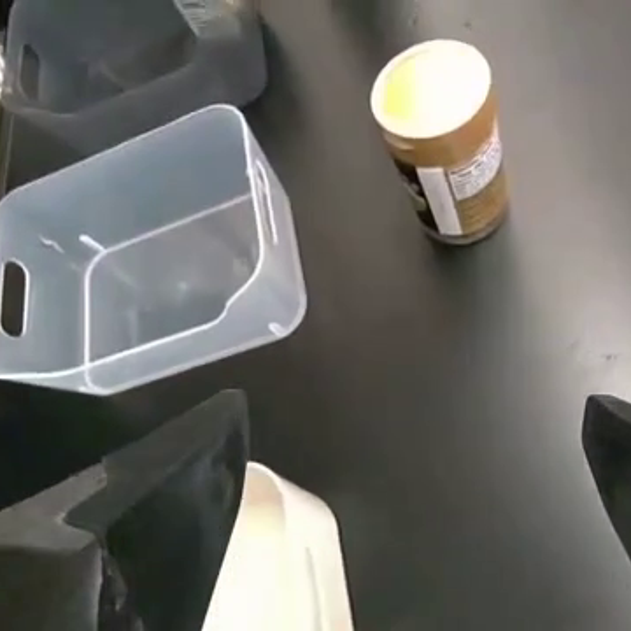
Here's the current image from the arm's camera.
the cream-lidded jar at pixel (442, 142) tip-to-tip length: 0.118 m
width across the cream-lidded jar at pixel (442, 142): 0.055 m
